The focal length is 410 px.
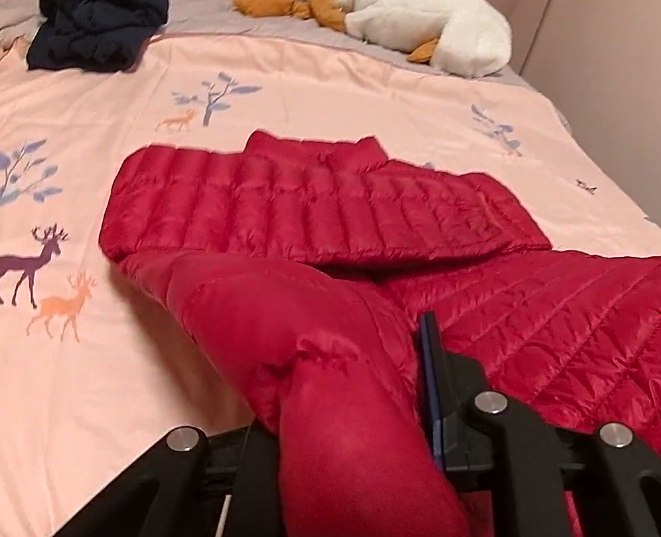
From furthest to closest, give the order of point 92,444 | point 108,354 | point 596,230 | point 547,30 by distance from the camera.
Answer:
point 547,30
point 596,230
point 108,354
point 92,444

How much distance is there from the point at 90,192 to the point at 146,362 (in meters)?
0.243

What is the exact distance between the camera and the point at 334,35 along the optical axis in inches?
34.22

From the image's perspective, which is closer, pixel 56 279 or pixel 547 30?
pixel 56 279

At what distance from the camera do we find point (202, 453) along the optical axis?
0.078m

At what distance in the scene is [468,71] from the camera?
2.929 feet

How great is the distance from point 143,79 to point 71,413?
2.051ft

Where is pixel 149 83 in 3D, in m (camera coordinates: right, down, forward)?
(-0.344, -0.319, 0.642)

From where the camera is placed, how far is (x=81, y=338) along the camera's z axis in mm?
285

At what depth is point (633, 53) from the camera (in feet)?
3.129

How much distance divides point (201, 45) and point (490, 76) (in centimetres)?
73.3

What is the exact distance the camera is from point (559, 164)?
0.754 metres

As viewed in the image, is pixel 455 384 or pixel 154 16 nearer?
pixel 455 384

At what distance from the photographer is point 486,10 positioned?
858 mm

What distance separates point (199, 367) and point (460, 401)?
0.249 meters

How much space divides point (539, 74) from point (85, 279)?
1.781 meters

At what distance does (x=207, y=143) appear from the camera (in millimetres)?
534

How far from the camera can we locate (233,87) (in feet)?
2.274

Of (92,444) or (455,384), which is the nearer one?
(455,384)

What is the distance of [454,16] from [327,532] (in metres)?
1.046

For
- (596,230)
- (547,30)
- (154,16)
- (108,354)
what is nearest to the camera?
(108,354)

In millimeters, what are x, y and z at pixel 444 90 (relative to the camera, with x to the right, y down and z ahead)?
(256, -411, 858)

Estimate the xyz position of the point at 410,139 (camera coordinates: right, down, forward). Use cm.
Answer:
(13.7, -22.5, 68.0)
